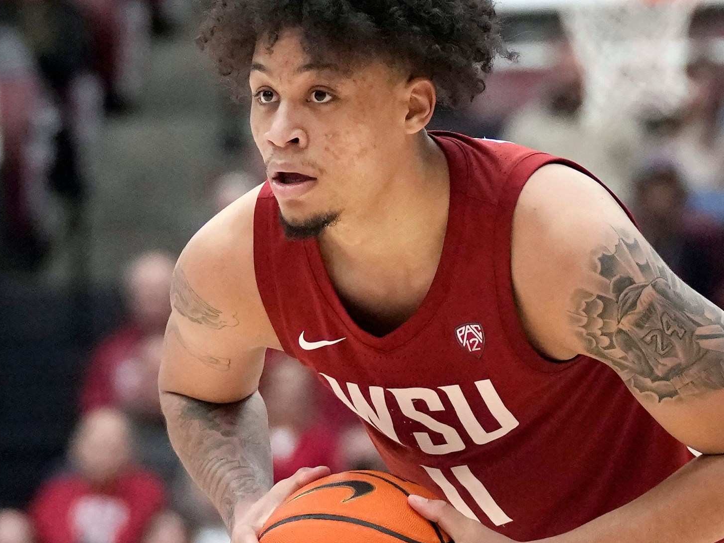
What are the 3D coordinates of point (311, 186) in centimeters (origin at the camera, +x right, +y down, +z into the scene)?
(-9, -15, 619)

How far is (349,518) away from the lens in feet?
20.3

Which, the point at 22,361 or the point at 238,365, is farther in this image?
the point at 22,361

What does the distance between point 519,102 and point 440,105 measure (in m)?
14.9

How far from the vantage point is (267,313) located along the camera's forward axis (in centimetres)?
693

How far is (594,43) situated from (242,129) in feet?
11.2

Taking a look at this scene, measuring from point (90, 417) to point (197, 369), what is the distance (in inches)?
345

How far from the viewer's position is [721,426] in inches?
237

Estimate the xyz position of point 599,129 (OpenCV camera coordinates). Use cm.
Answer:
(119, -71, 1758)

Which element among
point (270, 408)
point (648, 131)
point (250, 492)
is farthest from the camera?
point (648, 131)

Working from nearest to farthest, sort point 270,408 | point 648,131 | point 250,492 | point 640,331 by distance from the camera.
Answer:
point 640,331 < point 250,492 < point 270,408 < point 648,131

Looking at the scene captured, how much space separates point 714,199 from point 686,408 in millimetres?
12713

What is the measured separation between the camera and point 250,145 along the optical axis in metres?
21.6

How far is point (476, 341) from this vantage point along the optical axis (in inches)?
251

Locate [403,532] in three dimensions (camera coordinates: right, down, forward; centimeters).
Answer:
(7, 45, 608)

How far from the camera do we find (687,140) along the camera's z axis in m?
18.9

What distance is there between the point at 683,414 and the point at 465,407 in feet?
2.13

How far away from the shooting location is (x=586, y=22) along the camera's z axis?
65.2ft

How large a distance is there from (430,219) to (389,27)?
16.6 inches

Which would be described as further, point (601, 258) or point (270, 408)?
point (270, 408)

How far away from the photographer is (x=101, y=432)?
1568cm

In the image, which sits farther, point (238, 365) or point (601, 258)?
point (238, 365)

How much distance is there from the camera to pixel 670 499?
6075 millimetres
